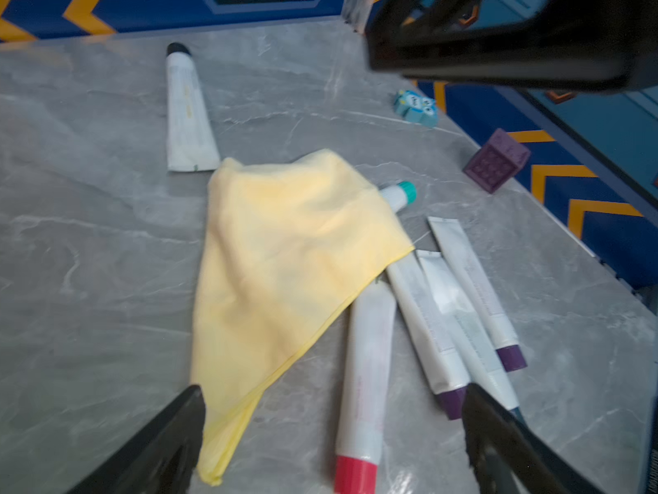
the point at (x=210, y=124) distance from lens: 32 cm
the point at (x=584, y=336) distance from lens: 34 cm
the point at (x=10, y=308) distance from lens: 19 cm
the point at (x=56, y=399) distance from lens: 18 cm
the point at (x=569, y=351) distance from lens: 32 cm
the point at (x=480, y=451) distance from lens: 9 cm
